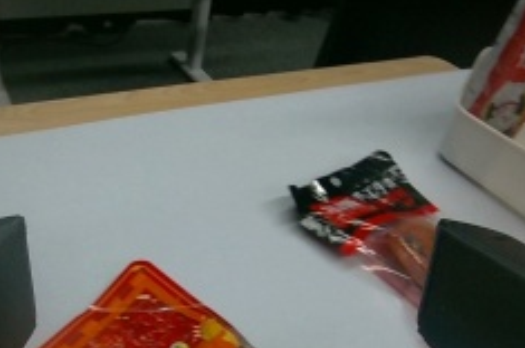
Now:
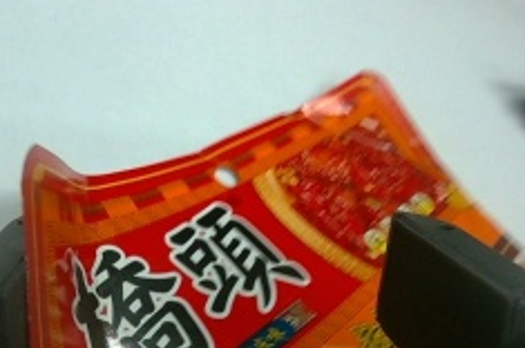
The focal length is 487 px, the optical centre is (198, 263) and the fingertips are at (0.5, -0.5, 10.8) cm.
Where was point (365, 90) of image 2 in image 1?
[138, 273]
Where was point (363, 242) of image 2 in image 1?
out of view
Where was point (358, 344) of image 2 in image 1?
out of view
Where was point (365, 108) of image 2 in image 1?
[139, 287]
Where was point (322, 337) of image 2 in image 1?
out of view
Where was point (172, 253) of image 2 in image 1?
out of view
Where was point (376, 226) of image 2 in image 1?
out of view
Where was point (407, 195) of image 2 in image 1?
[168, 345]
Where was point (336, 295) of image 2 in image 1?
out of view
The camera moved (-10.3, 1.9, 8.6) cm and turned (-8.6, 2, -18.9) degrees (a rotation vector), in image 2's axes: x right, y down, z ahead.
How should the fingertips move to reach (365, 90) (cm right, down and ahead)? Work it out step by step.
Same point in image 1: (138, 273)
Lens distortion: small
With the camera's turn undone = (138, 273) rotated by (8.6, -2, 18.9) degrees = (132, 178)
Shift in x = 132 - 365 = -233 px
Pixels from centre = 132 - 198 = -66 px
Depth = (focal length * move right - pixels from centre * move ahead) / shift = (487 * (-10.3) - (-66) * 8.6) / (-233) = (-5016.1 - (-567.6)) / (-233) = -4448.5 / (-233) = 19.1 cm
Right of the camera = (x - centre x) * depth / focal length = (365 - 198) * 19.1 / 487 = 6.5 cm
Down from the camera = (y - centre y) * depth / focal length = (90 - 263) * 19.1 / 487 = -6.8 cm
From the fingertips = (right, down, depth) - fingertips = (6.5, -6.8, 19.1) - (0.5, -0.5, 10.8) = (6.0, -6.3, 8.3) cm
Between the fingers? no
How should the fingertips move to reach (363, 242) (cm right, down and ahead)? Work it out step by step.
Same point in image 1: out of view, so can't triangulate
Depth by eye ≈ 14.5 cm
Right of the camera = (x - centre x) * depth / focal length = (363 - 198) * 14.5 / 487 = 4.9 cm
Down from the camera = (y - centre y) * depth / focal length = (242 - 263) * 14.5 / 487 = -0.6 cm
From the fingertips = (right, down, depth) - fingertips = (4.9, -0.6, 14.5) - (0.5, -0.5, 10.8) = (4.4, -0.1, 3.7) cm
Between the fingers? no
